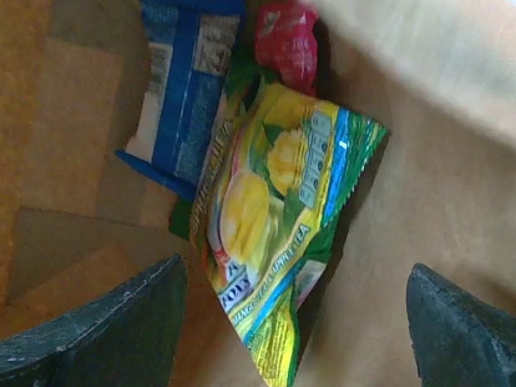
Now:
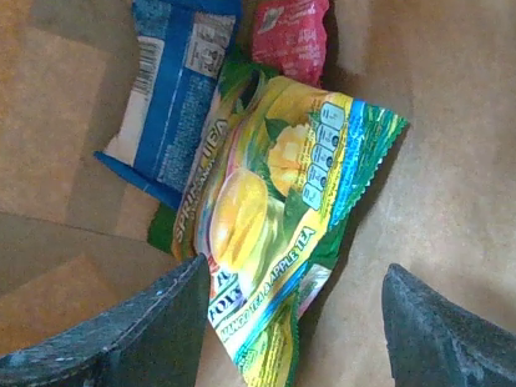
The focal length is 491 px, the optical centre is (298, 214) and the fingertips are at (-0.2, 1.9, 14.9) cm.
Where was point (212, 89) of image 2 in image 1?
[220, 88]
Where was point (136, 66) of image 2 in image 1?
[149, 70]
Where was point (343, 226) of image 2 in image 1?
[334, 225]
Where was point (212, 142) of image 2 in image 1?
[220, 142]
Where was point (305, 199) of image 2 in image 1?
[301, 198]
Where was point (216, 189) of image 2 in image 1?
[224, 186]
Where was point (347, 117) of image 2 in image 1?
[333, 126]
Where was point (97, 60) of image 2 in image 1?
[114, 65]
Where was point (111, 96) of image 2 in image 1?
[128, 98]
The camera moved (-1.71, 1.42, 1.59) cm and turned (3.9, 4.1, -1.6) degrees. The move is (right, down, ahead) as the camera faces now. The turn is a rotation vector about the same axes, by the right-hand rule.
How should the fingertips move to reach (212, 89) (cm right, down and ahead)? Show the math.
Match in image 1: (220, 88)
Lens distortion: small
With the camera's turn undone = (220, 88) rotated by (-3.9, -4.1, 1.6) degrees = (188, 119)
Shift in y = 119 − 89 = 30 px
Pixels from centre = 119 − 214 = -95 px
Depth = (focal length × move down − pixels from centre × move ahead) / shift = (491 × 1.42 − (-95) × 1.59) / 30 = (697.22 − (-151.05)) / 30 = 848.27 / 30 = 28.3 cm
Right of the camera = (x − centre x) × depth / focal length = (212 − 298) × 28.3 / 491 = -5.0 cm
Down from the camera = (y − centre y) × depth / focal length = (89 − 214) × 28.3 / 491 = -7.2 cm
Offset = (right, down, depth) − fingertips = (-5.0, -7.2, 28.3) − (-0.2, 1.9, 14.9) = (-4.8, -9.1, 13.4) cm
Is that point where the fingertips would close? no
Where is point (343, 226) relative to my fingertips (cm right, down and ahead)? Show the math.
Match in image 1: (334, 225)
Lens distortion: small
With the camera's turn undone = (334, 225) rotated by (-3.9, -4.1, 1.6) degrees = (298, 259)
Shift in x = 298 − 343 = -45 px
Pixels from centre = 298 − 298 = 0 px
Depth = (focal length × move right − pixels from centre × move ahead) / shift = (491 × (-1.71) − 0 × 1.59) / (-45) = (-839.61 − 0) / (-45) = -839.61 / (-45) = 18.7 cm
Right of the camera = (x − centre x) × depth / focal length = (343 − 298) × 18.7 / 491 = 1.7 cm
Down from the camera = (y − centre y) × depth / focal length = (226 − 214) × 18.7 / 491 = 0.5 cm
Offset = (right, down, depth) − fingertips = (1.7, 0.5, 18.7) − (-0.2, 1.9, 14.9) = (1.9, -1.4, 3.8) cm
Is that point where the fingertips would close? no
